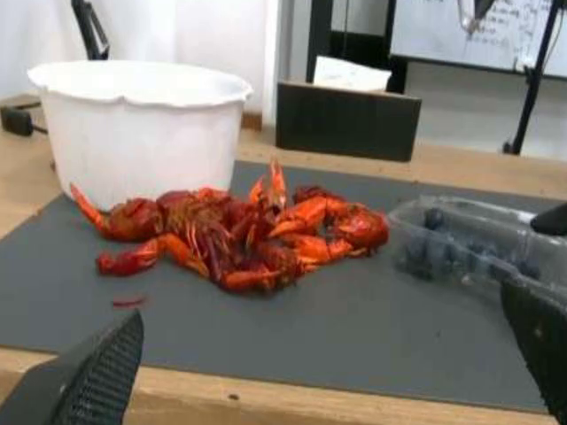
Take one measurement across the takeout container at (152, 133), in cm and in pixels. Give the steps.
Actual size ≈ 18.4 cm
Opposite edges: (49, 136), (238, 131)
Apparent size = √((238 - 49)² + (136 - 131)²) = 189 px
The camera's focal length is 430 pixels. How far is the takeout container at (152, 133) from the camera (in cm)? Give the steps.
Distance from the camera = focal length · actual size / apparent size = 430 · 18.4 / 189 = 41.9 cm
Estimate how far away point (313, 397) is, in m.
0.26
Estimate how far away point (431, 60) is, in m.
2.46
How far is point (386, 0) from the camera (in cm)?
254.3
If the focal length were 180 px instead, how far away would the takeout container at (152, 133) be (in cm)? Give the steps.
Distance from the camera = focal length · actual size / apparent size = 180 · 18.4 / 189 = 17.5 cm
